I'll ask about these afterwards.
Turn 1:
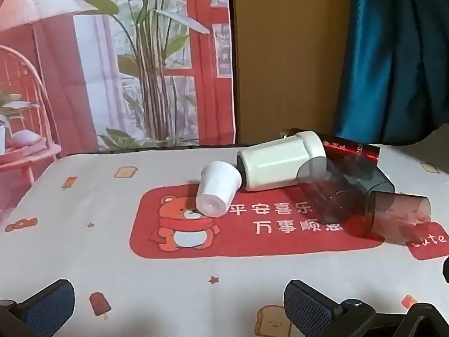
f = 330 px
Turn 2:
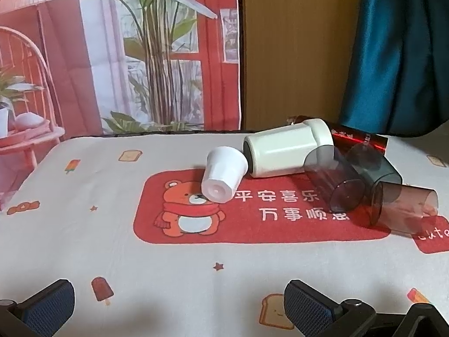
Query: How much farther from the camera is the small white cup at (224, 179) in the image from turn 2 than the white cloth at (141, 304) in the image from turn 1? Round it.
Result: 9 cm
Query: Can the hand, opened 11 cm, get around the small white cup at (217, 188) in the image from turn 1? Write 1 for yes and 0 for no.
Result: 1
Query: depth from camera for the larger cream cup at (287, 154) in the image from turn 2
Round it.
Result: 47 cm
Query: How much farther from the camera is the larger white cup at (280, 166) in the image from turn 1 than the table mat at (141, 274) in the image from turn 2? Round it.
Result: 11 cm
